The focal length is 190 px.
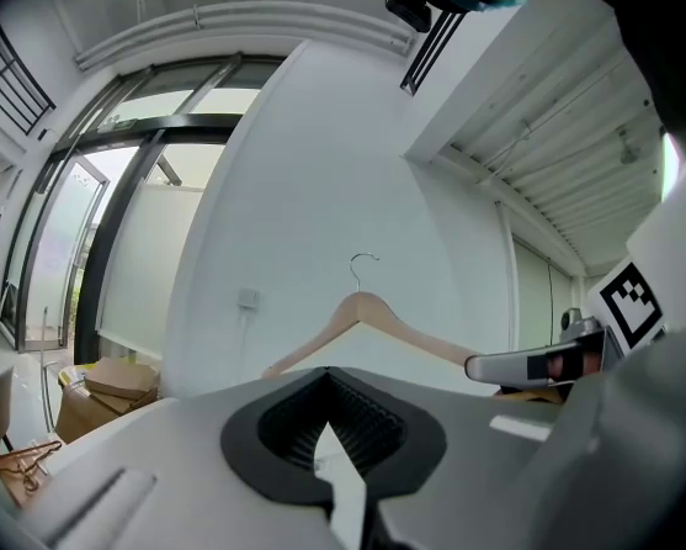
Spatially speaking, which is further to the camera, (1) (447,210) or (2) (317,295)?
(1) (447,210)

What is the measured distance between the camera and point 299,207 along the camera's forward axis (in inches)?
37.32

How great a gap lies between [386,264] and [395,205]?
41.3 centimetres

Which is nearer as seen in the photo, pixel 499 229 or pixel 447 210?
pixel 447 210

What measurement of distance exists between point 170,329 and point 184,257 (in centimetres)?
35.9

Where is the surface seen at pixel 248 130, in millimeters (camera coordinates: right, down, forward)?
(-618, -982, 969)

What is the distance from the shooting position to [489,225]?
1.442 meters

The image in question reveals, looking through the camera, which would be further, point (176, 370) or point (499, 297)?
point (499, 297)

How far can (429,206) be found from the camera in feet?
3.999

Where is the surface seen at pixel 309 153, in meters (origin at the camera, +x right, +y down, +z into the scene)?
(-0.200, -0.772, 1.045)

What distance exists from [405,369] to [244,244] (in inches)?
41.33

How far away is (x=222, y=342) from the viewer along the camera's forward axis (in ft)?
2.343

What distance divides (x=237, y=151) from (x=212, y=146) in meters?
0.810

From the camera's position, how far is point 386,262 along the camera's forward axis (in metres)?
1.019

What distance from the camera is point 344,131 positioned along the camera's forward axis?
3.834ft

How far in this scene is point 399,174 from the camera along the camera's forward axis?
120.6 centimetres

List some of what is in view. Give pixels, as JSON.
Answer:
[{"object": "hanger", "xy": [361, 317]}]

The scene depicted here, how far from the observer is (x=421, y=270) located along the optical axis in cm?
107.9
